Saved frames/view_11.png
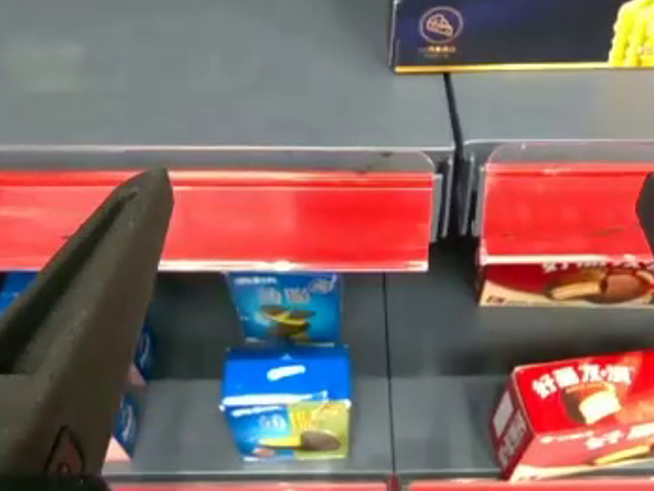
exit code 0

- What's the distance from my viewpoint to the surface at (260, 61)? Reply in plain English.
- Depth: 257 mm.
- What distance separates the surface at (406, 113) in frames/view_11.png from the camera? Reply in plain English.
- It's about 236 mm away.
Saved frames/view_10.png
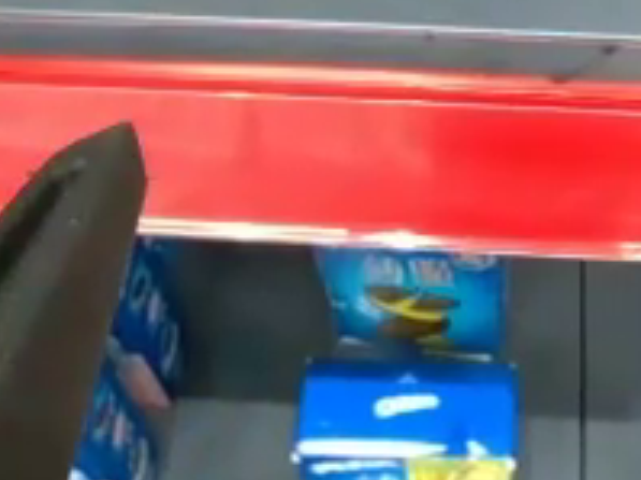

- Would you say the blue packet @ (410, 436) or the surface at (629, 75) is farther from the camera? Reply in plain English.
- the blue packet @ (410, 436)
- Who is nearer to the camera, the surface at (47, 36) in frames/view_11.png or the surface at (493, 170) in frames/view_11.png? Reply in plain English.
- The surface at (493, 170) in frames/view_11.png is in front.
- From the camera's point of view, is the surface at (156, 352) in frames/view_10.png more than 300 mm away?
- Yep
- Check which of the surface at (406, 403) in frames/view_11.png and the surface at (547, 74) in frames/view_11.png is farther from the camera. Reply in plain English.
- The surface at (406, 403) in frames/view_11.png, I'd say.
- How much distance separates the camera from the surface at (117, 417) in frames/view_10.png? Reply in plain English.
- Maybe 537 mm.
